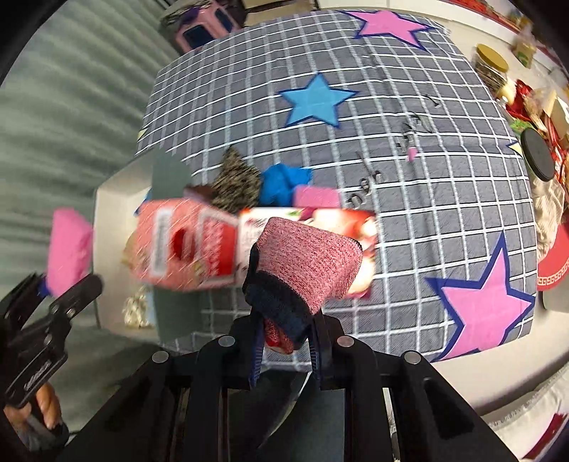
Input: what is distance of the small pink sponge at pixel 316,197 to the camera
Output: 22.4 centimeters.
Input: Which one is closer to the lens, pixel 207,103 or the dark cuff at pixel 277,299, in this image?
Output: The dark cuff at pixel 277,299.
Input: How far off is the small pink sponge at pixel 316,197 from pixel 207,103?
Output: 33.5 centimeters.
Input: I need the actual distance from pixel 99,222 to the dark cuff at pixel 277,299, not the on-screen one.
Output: 43.6 centimeters.
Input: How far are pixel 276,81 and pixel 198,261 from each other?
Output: 34.6 centimeters.
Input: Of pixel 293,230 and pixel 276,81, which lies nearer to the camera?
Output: Pixel 293,230.
